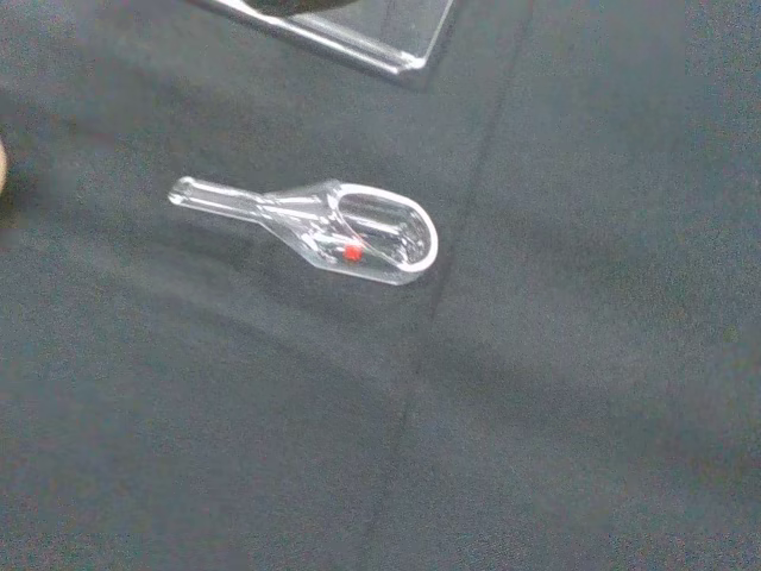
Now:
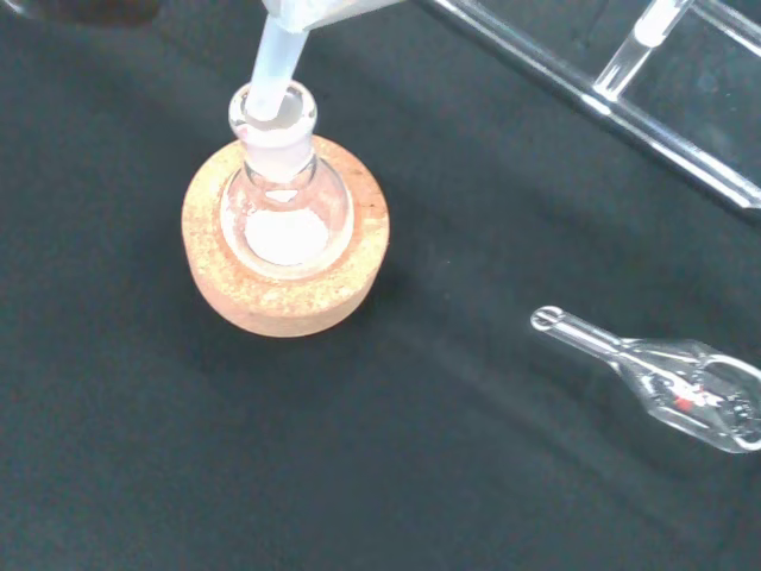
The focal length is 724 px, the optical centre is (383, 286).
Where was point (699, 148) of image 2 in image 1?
[339, 26]
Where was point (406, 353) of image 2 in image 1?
[32, 257]
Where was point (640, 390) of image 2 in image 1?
[297, 244]
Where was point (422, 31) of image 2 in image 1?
out of view
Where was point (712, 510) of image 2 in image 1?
[394, 344]
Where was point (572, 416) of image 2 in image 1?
[234, 285]
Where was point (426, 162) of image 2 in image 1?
[42, 72]
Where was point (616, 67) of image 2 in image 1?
out of view
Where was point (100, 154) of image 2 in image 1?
out of view
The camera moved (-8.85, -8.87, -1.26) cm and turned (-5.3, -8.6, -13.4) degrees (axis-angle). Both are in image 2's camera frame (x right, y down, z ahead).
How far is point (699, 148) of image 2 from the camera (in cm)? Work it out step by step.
In image 1: (339, 26)
Lens distortion: small
Without the rotation = (339, 26) rotated by (5.3, 8.6, 13.4) degrees = (520, -45)
Parallax in y = -45 - 148 = -193 px
Pixels from centre = -45 - 286 = -331 px
Depth = (focal length * move down - pixels from centre * move ahead) / parallax = (724 * (-8.87) - (-331) * (-1.26)) / (-193) = (-6421.88 - 417.06) / (-193) = -6838.94 / (-193) = 35.4 cm
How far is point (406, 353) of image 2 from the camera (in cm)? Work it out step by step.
In image 1: (32, 257)
Lens distortion: small
Without the rotation = (32, 257) rotated by (5.3, 8.6, 13.4) degrees = (176, 129)
Parallax in x = 176 - 406 = -230 px
Pixels from centre = 176 - 383 = -207 px
Depth = (focal length * move right - pixels from centre * move ahead) / parallax = (724 * (-8.85) - (-207) * (-1.26)) / (-230) = (-6407.4 - 260.82) / (-230) = -6668.22 / (-230) = 29.0 cm
